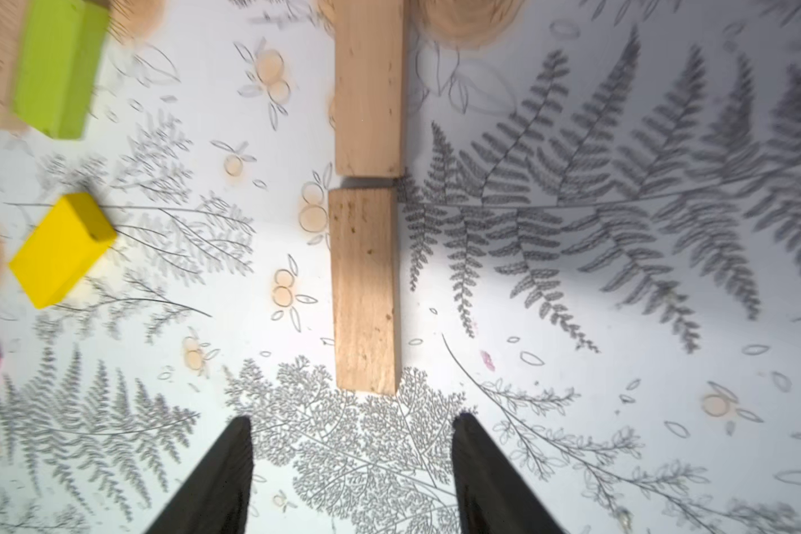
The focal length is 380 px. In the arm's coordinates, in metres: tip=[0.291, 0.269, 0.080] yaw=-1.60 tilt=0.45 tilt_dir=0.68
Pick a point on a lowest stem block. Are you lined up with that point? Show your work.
Lowest stem block: at (366, 289)
Spot straight below the gripper: (391, 344)
Error right in the picture ≈ -0.011 m
Error up in the picture ≈ 0.019 m
Picture right, in the arm's axes = (cos(yaw), sin(yaw)) = (cos(-1.60), sin(-1.60)) = (-0.029, -1.000)
Picture up, in the arm's axes = (-sin(yaw), cos(yaw)) = (1.000, -0.029)
Move = error right * picture right + error up * picture up = -0.011 * (-0.029, -1.000) + 0.019 * (1.000, -0.029) = (0.019, 0.010) m
Goal = tip + move = (0.291, 0.269) + (0.019, 0.010) = (0.310, 0.279) m
Distance to move = sqrt(0.019^2 + 0.010^2) = 0.021 m
Lined up (within 0.02 m)? 0.021 >= 0.02, so no
